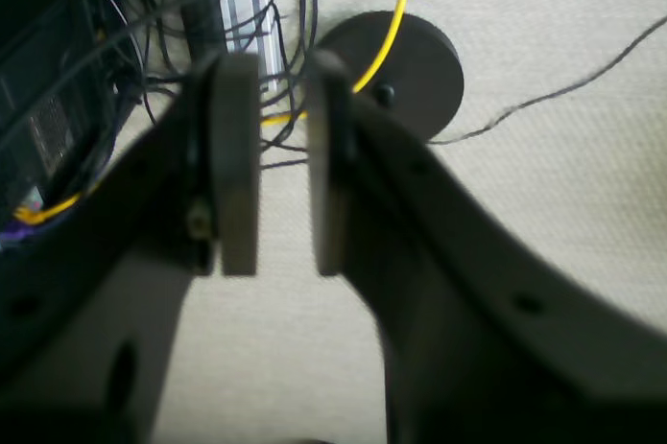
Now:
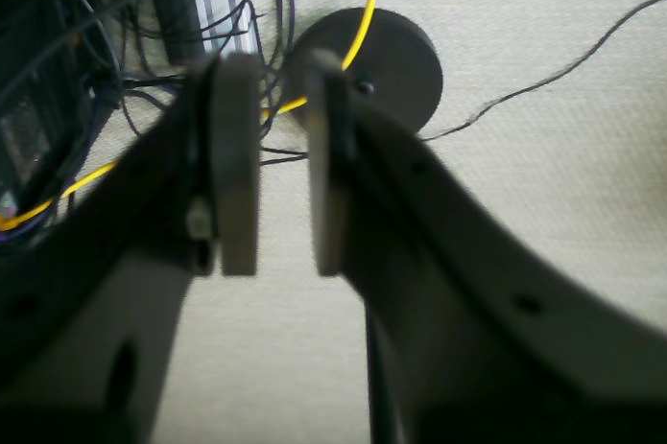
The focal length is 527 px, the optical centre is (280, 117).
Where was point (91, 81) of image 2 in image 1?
[115, 77]
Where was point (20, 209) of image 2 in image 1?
[46, 203]
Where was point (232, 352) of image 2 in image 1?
[244, 342]
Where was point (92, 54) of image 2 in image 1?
[116, 51]
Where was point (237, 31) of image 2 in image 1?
[260, 32]
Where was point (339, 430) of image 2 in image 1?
[347, 419]
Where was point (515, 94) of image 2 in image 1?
[537, 100]
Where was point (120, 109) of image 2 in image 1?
[142, 105]
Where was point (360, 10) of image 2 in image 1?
[385, 14]
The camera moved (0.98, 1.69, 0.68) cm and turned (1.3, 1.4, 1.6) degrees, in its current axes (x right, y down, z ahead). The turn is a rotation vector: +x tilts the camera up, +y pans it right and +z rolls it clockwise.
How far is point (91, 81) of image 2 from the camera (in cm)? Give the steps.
Match in image 1: (115, 77)
Lens distortion: small
Without the rotation = (115, 77) rotated by (-1.3, -1.4, -1.6) degrees = (100, 94)
Disparity in y = 94 − 81 = 13 px
Pixels from centre = 94 − 117 = -23 px
Depth = (focal length × move down − pixels from centre × move ahead) / disparity = (527 × 1.69 − (-23) × 0.68) / 13 = (890.63 − (-15.64)) / 13 = 906.27 / 13 = 69.7 cm
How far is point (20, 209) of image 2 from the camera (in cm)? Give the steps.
Match in image 1: (46, 203)
Lens distortion: small
Without the rotation = (46, 203) rotated by (-1.3, -1.4, -1.6) degrees = (32, 223)
Disparity in y = 223 − 209 = 14 px
Pixels from centre = 223 − 117 = 106 px
Depth = (focal length × move down − pixels from centre × move ahead) / disparity = (527 × 1.69 − 106 × 0.68) / 14 = (890.63 − 72.08) / 14 = 818.55 / 14 = 58.5 cm
